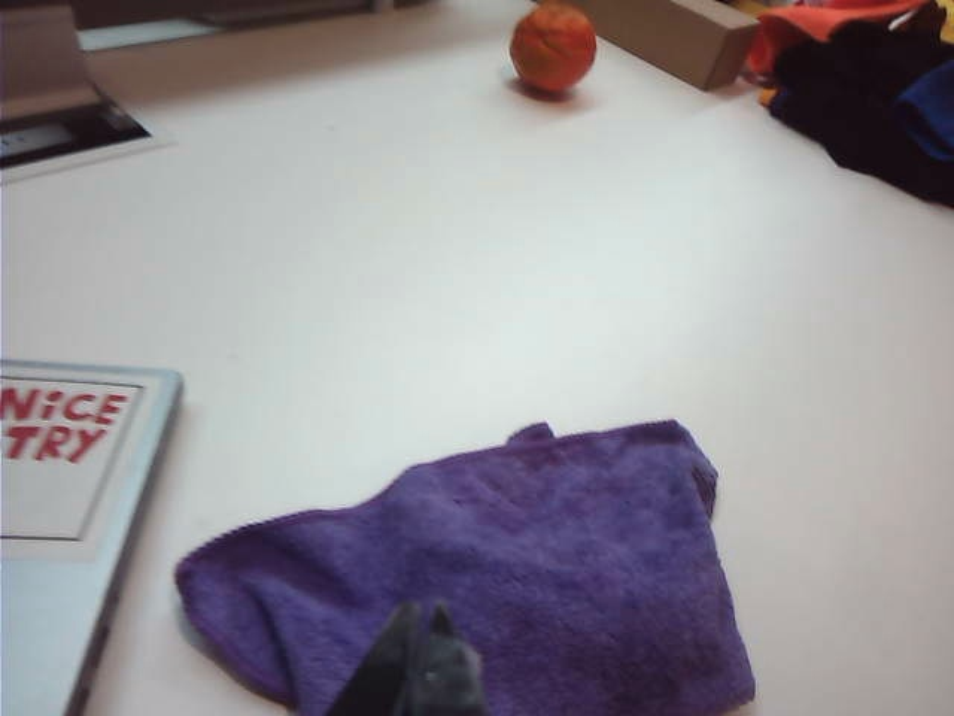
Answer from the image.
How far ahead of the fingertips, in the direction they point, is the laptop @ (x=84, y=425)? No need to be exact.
Approximately 7 inches

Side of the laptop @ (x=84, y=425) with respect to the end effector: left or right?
Left

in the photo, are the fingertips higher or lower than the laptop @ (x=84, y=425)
Lower

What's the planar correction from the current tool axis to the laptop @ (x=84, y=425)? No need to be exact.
6 inches left and 3 inches down

